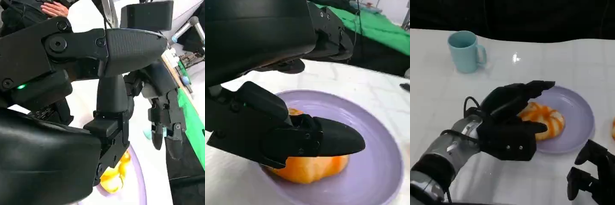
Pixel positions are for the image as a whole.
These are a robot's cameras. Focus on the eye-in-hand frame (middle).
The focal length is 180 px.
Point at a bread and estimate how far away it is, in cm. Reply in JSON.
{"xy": [308, 166], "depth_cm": 17.4}
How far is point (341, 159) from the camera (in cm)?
20.2
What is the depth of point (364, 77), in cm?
50.7
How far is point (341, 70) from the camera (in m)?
0.51
